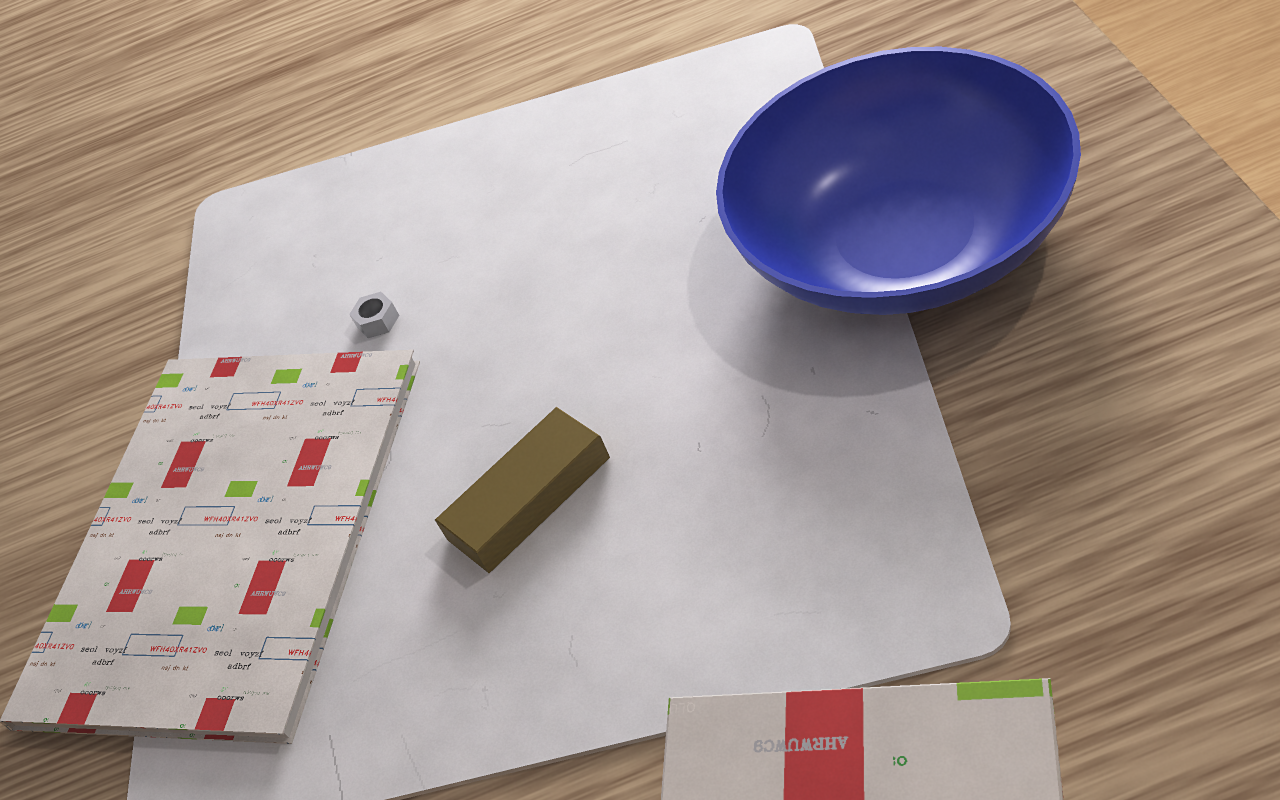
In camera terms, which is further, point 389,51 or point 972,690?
point 389,51

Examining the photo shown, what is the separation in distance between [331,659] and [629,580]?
0.420 feet

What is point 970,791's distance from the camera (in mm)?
431

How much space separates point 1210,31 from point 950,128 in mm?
1404

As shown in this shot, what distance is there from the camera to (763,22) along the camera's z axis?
82.0cm

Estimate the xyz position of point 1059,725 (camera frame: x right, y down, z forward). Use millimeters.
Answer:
(146, 113, 524)

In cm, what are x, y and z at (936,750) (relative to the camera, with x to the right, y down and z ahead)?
(8.7, 10.3, 44.2)

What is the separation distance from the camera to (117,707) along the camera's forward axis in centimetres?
62.1

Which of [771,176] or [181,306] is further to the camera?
[181,306]

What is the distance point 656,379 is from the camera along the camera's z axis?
67.1 centimetres

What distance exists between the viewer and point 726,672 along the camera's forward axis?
1.864 ft

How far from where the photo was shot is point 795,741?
45.5cm

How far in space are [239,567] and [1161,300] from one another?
0.408 metres

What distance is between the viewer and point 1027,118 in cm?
67.7

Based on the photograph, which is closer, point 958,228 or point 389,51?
point 958,228

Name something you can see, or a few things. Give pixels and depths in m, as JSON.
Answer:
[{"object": "nut", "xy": [372, 308], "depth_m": 0.744}, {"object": "book", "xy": [219, 551], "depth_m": 0.661}]

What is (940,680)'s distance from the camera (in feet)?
1.793

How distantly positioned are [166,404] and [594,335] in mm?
213
